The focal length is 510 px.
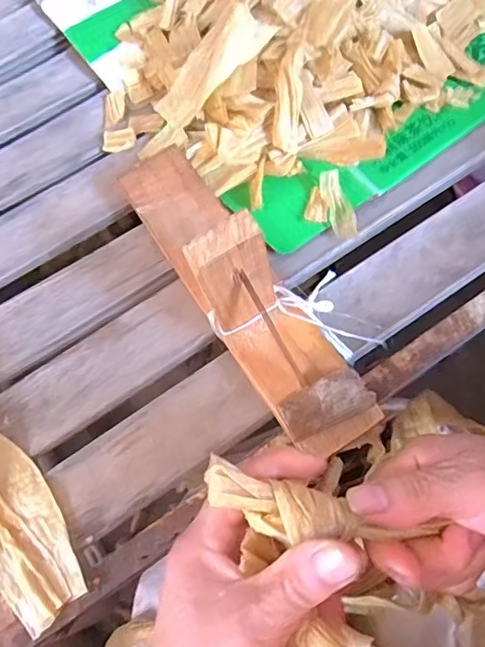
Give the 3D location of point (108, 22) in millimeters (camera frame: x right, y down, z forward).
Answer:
(-132, -296, 507)

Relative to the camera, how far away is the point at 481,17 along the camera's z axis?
0.478 meters

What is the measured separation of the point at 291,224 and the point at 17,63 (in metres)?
0.333

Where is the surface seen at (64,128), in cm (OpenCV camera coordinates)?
(-16.6, -18.2, 48.0)

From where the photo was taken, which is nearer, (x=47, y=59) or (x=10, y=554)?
(x=10, y=554)

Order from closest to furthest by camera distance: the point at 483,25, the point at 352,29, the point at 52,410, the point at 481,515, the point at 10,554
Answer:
the point at 481,515, the point at 10,554, the point at 52,410, the point at 352,29, the point at 483,25

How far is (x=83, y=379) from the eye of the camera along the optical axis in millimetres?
385

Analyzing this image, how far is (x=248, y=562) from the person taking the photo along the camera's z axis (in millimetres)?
224

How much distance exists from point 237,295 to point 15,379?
0.653ft

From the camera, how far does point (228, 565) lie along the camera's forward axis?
0.223 m

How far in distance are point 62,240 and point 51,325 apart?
0.078m

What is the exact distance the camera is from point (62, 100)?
49.5cm

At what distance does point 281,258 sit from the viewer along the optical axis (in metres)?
0.408

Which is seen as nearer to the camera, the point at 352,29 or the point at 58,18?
the point at 352,29

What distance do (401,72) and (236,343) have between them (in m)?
0.287

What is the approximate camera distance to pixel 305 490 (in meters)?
0.234

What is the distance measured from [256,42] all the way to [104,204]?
0.598 feet

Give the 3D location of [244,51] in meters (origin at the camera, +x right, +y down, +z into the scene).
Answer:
(0.002, -0.219, 0.413)

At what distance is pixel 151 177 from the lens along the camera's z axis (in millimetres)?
418

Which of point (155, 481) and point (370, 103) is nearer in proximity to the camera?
point (155, 481)

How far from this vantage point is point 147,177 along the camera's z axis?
0.419 meters

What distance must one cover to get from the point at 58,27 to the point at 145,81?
4.61 inches

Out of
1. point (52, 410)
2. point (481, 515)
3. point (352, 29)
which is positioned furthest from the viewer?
point (352, 29)
